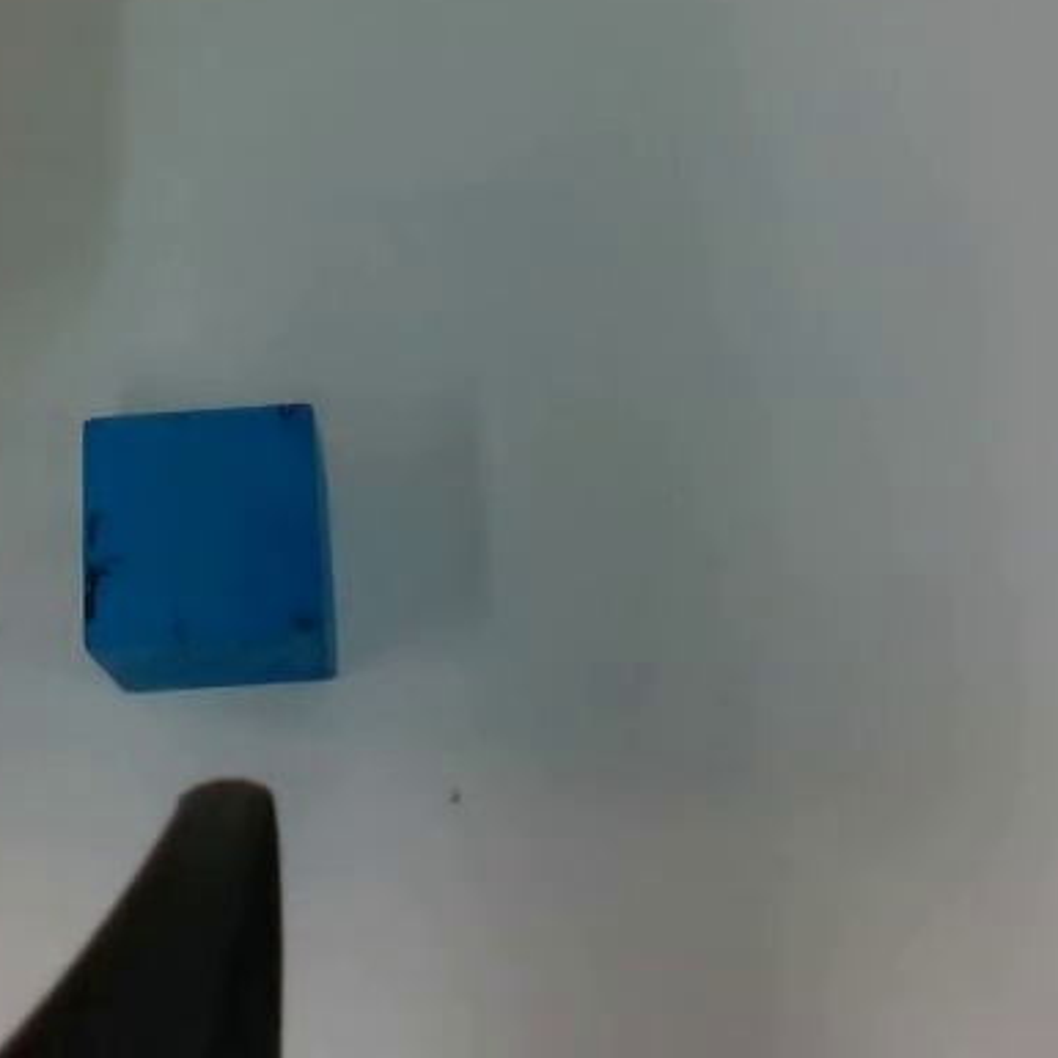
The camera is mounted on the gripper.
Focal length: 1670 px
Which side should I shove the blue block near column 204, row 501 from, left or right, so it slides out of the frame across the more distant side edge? left
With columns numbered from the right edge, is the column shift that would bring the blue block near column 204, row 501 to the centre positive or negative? negative
